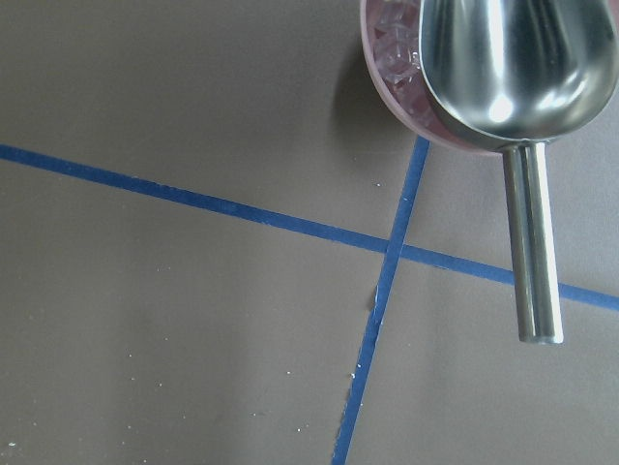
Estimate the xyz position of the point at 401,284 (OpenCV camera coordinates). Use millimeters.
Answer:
(65, 38, 320)

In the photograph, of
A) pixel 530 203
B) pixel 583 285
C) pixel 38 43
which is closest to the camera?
pixel 530 203

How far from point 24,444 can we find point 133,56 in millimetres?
286

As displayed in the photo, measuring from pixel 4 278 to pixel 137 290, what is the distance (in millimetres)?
93

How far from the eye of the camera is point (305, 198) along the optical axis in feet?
1.033

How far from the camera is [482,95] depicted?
22.7cm

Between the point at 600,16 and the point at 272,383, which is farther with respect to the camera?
the point at 272,383

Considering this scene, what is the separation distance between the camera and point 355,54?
310 mm

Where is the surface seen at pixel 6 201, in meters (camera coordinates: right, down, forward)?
(-0.211, -0.021, 0.309)

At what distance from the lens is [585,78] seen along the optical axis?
22.6 centimetres

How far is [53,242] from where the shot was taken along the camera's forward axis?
31.2 centimetres

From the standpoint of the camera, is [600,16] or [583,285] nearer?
[600,16]

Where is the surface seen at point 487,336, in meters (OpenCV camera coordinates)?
(0.128, 0.076, 0.324)

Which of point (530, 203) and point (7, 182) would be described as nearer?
point (530, 203)

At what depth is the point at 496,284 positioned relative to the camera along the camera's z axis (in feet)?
1.057

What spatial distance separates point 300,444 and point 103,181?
0.768 ft

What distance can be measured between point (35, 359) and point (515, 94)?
353 mm

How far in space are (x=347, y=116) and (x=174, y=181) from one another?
0.129 metres

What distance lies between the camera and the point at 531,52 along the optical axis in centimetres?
22.9

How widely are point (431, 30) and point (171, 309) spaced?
0.242 m

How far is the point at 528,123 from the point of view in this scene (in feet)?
0.740

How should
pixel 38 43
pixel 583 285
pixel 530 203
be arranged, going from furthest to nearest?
1. pixel 583 285
2. pixel 38 43
3. pixel 530 203

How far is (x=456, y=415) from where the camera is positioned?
12.88 inches
